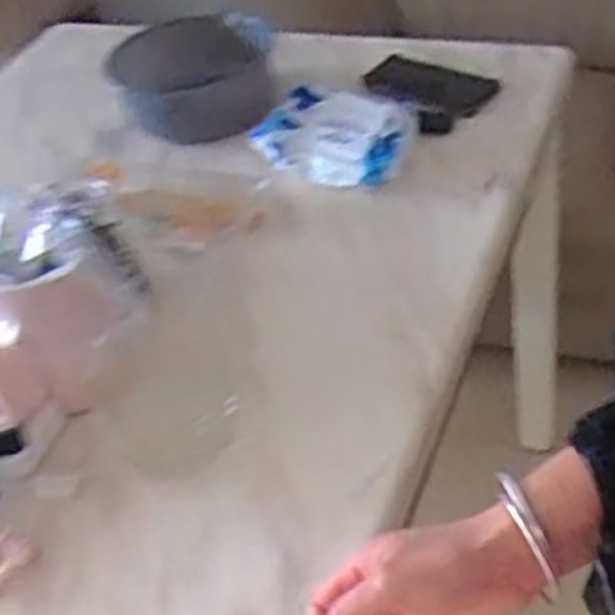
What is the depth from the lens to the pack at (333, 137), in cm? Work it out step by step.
Opposite edges: (249, 131), (402, 162)
Physical span parallel to the image plane: about 18.1 cm
Apparent span = sqrt((402 - 249)^2 + (162 - 131)^2) = 156 px
Focal length: about 940 px
Distance from the camera = focal length * physical span / apparent span = 940 * 18.1 / 156 = 109.1 cm
